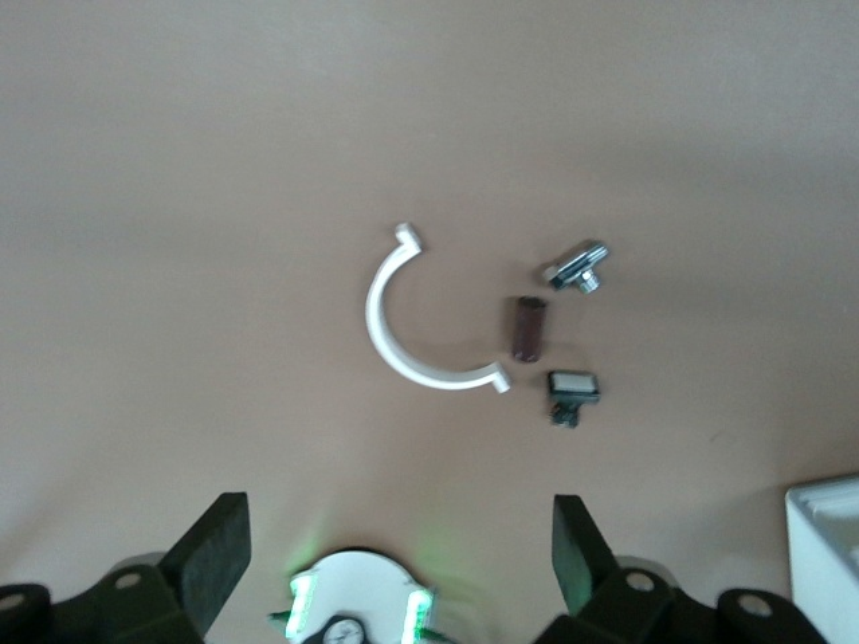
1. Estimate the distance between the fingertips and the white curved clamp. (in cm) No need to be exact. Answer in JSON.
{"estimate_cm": 38}
